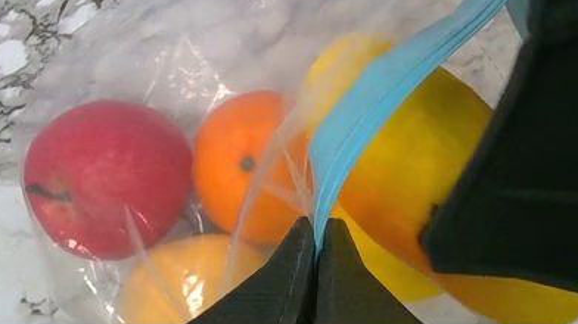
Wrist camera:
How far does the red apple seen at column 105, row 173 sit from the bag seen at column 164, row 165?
~2.6 cm
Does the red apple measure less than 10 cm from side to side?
yes
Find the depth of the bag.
~27.5 cm
